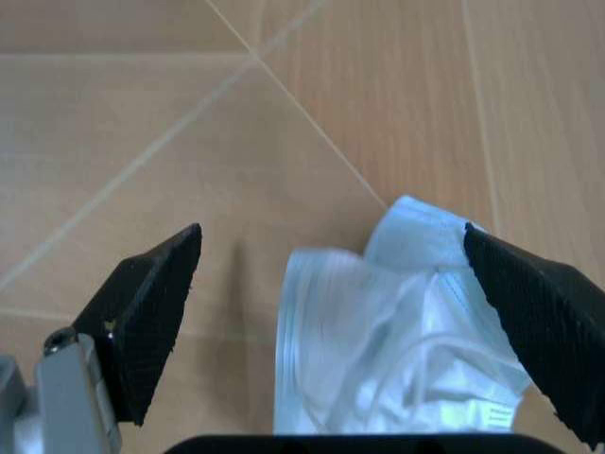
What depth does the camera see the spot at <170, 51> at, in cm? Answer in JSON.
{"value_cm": 20.8}
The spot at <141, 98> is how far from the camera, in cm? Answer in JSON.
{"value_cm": 19.7}
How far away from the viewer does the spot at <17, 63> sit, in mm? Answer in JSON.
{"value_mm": 218}
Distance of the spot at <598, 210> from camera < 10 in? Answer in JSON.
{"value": true}
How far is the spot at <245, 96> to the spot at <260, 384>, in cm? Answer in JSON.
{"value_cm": 12.7}
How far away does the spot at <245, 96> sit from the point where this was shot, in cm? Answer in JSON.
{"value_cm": 19.0}
